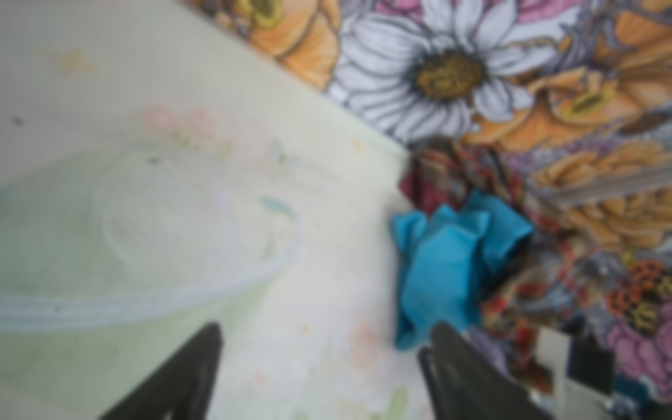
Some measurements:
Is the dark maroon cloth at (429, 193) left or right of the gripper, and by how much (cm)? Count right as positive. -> +18
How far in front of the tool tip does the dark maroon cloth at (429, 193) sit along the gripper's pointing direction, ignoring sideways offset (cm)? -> 31
